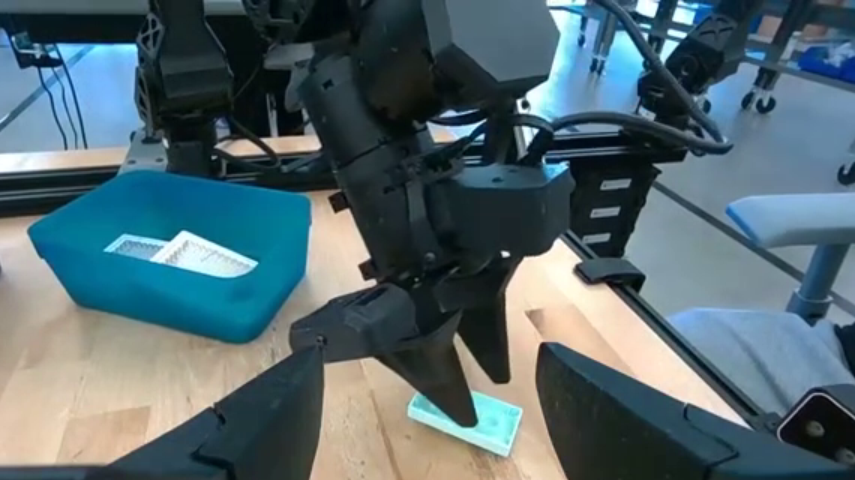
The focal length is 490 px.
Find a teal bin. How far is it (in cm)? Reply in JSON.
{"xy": [149, 203], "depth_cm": 44.7}
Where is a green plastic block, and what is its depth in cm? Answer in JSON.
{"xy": [492, 434], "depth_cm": 28.4}
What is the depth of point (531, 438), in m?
0.296
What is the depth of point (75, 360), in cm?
33.9
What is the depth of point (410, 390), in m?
0.325
